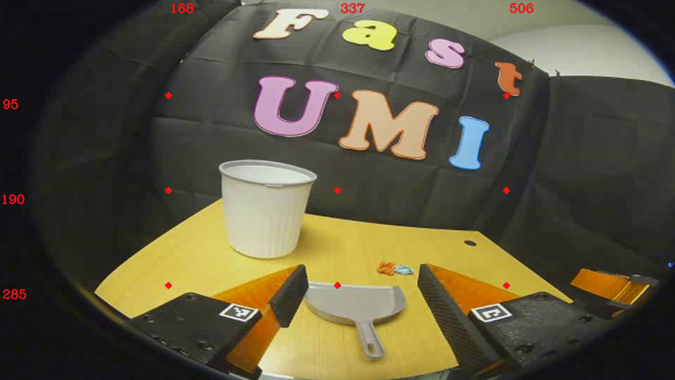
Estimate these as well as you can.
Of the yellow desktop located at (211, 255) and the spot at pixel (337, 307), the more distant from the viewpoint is the yellow desktop located at (211, 255).
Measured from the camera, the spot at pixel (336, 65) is 75.7 cm away.
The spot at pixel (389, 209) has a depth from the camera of 88.4 cm.
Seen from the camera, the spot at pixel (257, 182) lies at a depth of 43.9 cm.
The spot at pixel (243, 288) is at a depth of 10.9 cm.
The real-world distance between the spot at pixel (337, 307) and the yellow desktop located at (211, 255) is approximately 33.6 cm.
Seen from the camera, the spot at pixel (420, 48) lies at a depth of 72.2 cm.
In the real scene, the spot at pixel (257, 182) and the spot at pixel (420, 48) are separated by 86.5 cm, point to point.
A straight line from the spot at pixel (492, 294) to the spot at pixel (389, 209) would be 81.1 cm long.
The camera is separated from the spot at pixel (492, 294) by 8.4 cm.
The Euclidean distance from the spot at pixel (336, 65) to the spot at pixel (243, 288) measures 89.5 cm.
